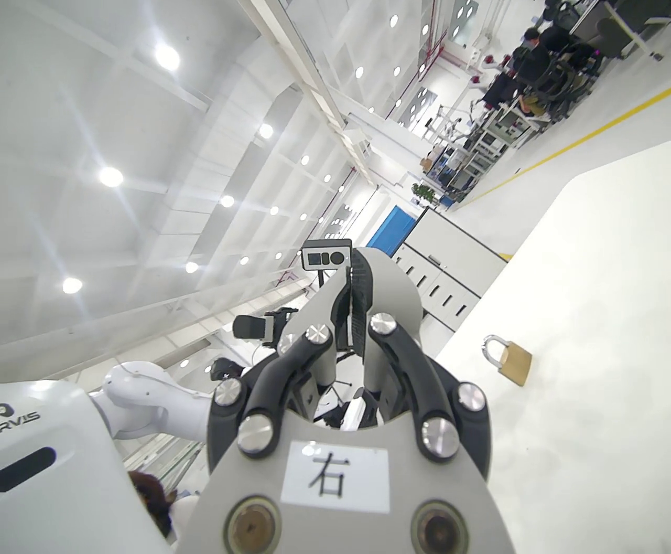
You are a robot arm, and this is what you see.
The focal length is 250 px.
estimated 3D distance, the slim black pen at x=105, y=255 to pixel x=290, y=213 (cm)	slim black pen not visible
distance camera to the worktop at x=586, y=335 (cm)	25
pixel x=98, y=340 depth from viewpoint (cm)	397
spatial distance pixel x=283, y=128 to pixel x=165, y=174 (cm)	241
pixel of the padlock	x=508, y=356
